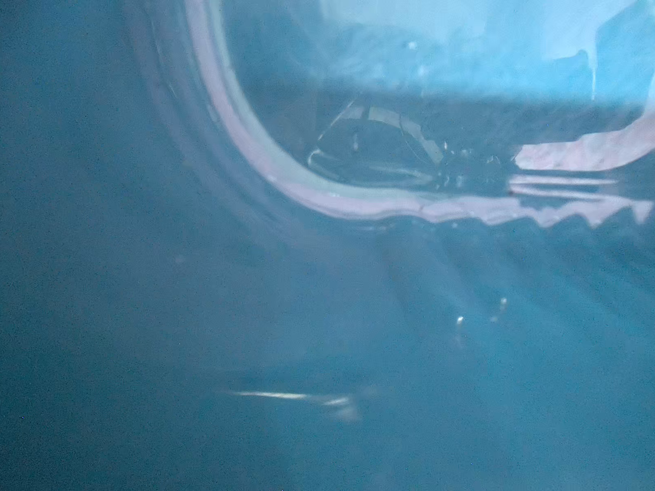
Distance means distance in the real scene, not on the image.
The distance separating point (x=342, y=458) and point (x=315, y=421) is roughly 9mm.
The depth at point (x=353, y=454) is 62mm.
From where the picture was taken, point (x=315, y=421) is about 65mm away.
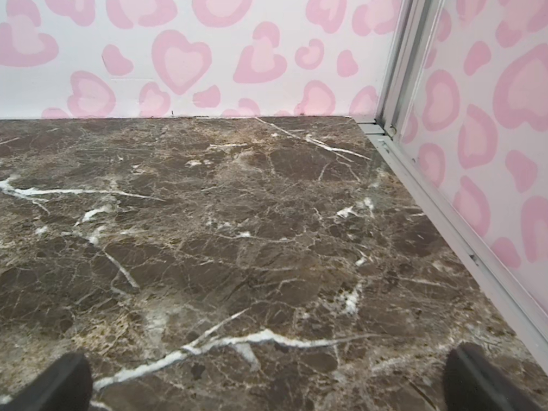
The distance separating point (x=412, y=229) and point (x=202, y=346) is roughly 206mm.
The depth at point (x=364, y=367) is 234mm.
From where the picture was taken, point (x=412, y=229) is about 336mm away.
